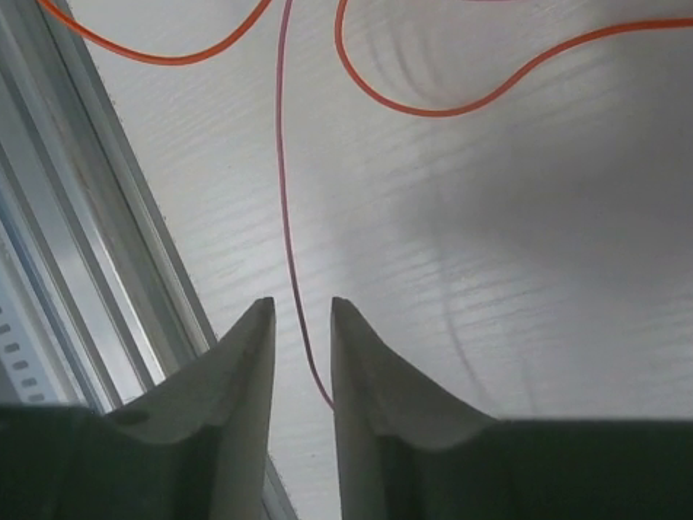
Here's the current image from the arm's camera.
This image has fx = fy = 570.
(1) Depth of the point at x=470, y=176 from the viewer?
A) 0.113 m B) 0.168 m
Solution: B)
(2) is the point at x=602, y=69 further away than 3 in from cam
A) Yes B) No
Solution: A)
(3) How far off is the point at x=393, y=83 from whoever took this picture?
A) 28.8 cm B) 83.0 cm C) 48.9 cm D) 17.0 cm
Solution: D)
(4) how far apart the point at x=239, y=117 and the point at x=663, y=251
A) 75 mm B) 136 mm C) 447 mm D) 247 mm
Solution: B)
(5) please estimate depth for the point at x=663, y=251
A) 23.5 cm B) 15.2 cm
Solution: B)
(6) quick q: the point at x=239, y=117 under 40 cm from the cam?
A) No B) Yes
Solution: B)
